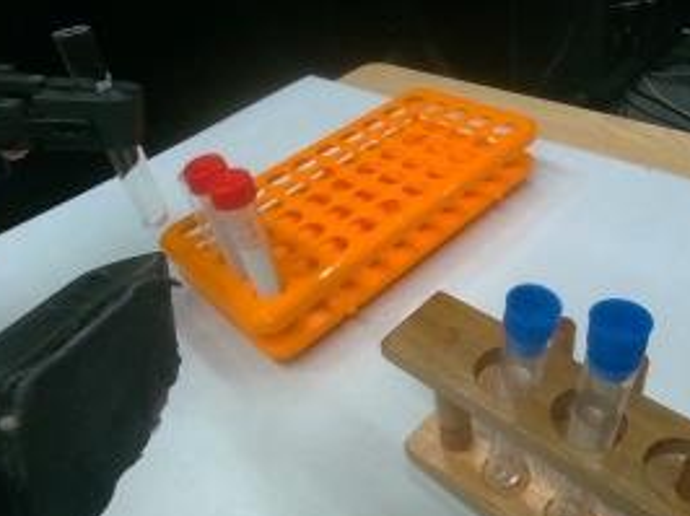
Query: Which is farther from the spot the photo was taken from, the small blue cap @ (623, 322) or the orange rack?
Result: orange rack
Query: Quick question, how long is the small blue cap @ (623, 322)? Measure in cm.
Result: 2.2
